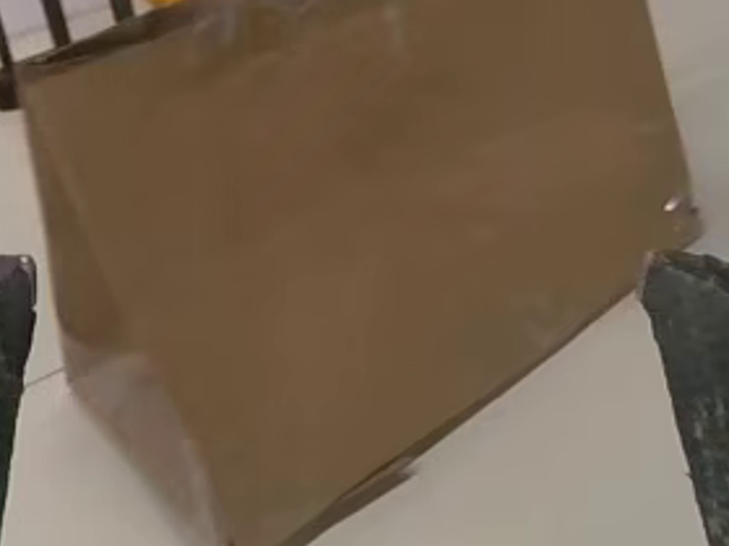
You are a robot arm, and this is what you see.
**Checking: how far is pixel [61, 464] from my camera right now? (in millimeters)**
280

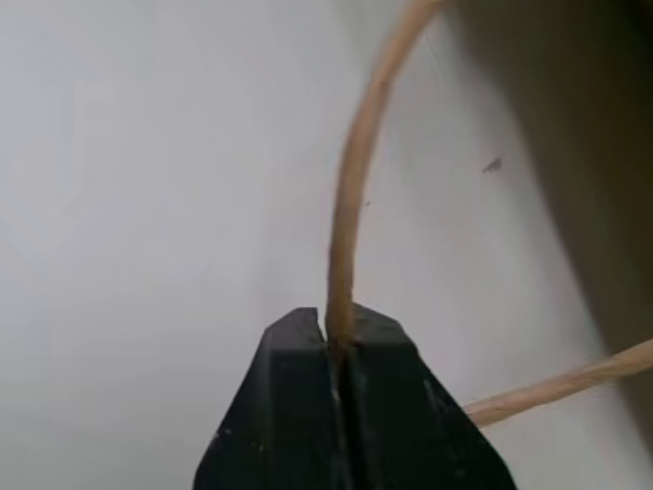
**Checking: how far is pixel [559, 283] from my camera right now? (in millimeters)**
147

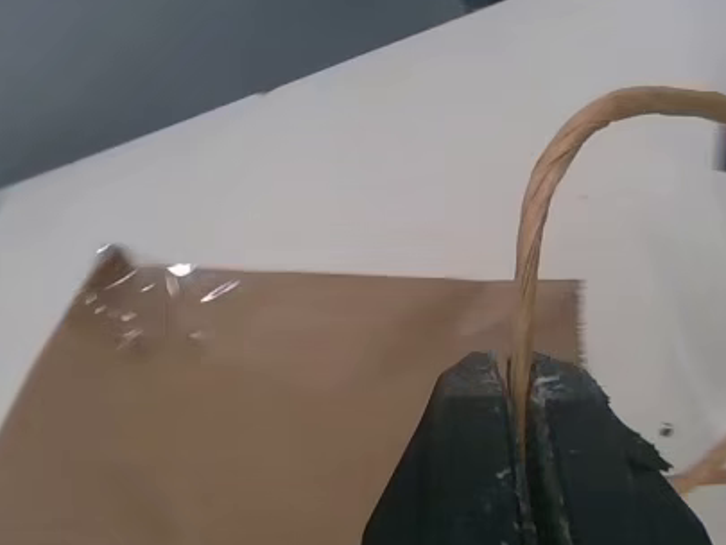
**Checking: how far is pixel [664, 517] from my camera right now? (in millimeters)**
61

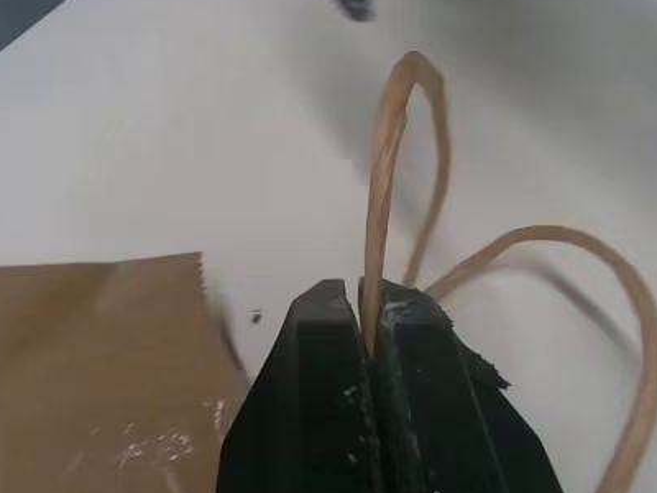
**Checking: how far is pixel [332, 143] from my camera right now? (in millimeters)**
214

